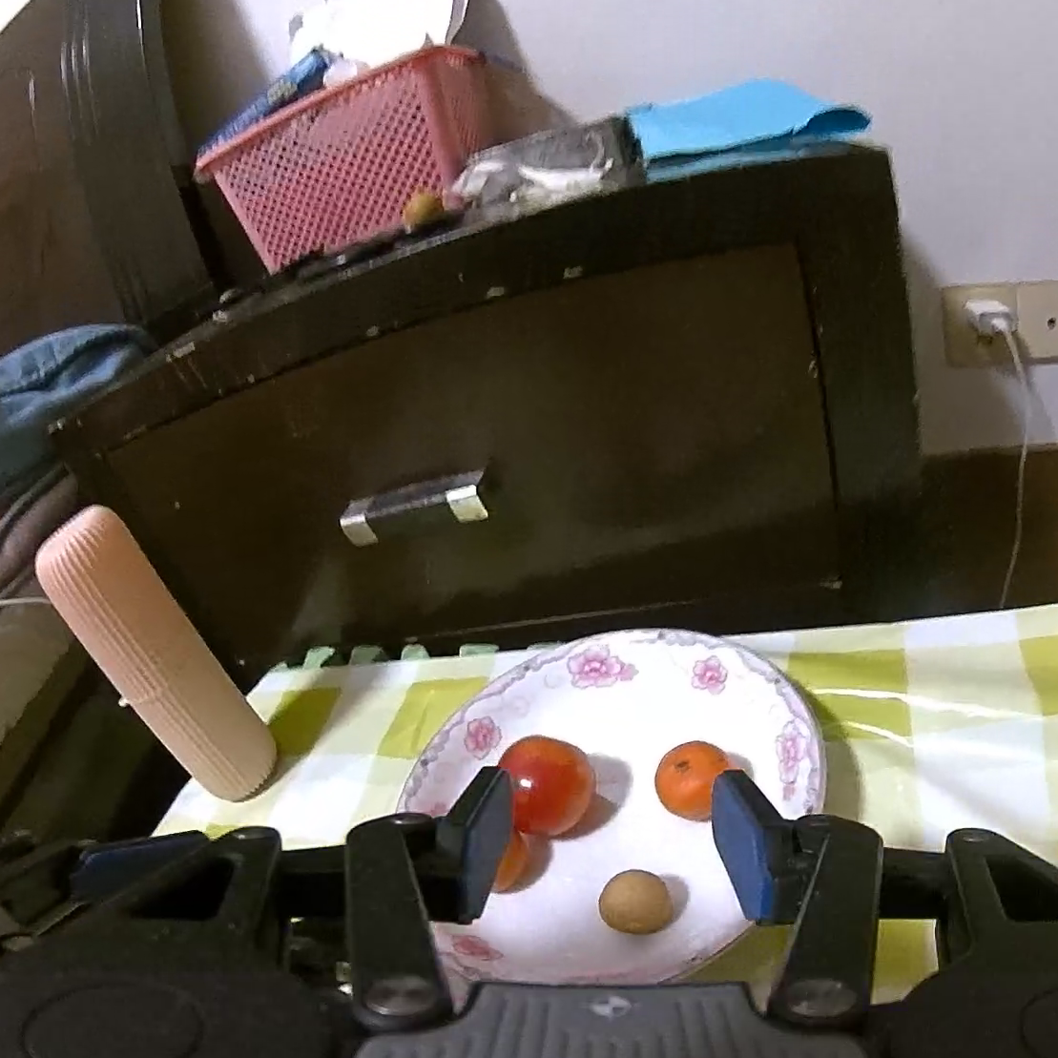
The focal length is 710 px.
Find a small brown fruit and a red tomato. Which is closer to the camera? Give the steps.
Small brown fruit: at (634, 901), depth ≈ 24.6 cm
Red tomato: at (549, 784), depth ≈ 28.7 cm
Compare the depths: 24.6 < 28.7
Answer: small brown fruit
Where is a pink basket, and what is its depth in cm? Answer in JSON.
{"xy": [356, 174], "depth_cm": 47.8}
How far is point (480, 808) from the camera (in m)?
0.12
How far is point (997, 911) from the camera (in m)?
0.07
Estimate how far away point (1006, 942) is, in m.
0.06
